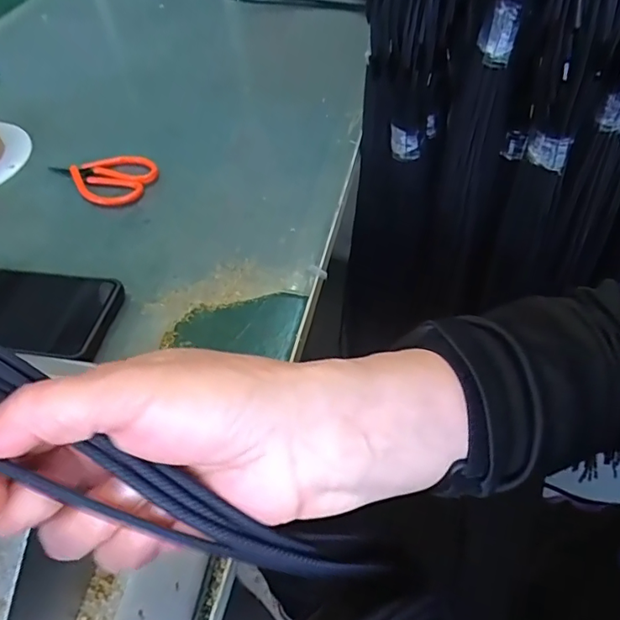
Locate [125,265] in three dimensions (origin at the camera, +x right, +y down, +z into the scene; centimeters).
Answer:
(-15.4, -3.7, 43.3)

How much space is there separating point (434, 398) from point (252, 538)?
8.4cm

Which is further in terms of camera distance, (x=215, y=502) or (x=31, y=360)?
(x=31, y=360)

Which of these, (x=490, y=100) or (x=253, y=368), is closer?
(x=253, y=368)

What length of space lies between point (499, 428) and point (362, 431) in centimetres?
7.9

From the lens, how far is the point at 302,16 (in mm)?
787

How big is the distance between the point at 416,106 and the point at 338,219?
0.117 meters

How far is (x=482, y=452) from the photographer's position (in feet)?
0.701

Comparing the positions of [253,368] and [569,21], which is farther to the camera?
[569,21]

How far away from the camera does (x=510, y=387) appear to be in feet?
0.727

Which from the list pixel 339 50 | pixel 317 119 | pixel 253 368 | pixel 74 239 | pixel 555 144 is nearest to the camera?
pixel 253 368

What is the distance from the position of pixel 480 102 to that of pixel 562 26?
3.25 inches

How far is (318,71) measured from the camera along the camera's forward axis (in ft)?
2.972

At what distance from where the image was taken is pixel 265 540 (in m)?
0.176

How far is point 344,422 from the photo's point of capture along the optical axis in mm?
177

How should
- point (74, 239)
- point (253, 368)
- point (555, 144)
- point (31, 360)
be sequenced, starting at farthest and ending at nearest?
point (74, 239)
point (555, 144)
point (31, 360)
point (253, 368)

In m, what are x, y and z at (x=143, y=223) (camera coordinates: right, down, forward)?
(-0.151, -0.078, 0.467)

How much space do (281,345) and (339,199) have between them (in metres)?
0.183

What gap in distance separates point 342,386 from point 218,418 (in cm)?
4.4

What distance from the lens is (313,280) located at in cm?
41.2

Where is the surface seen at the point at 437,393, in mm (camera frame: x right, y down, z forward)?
(50, 33, 202)

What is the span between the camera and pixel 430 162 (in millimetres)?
498

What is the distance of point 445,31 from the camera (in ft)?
1.354
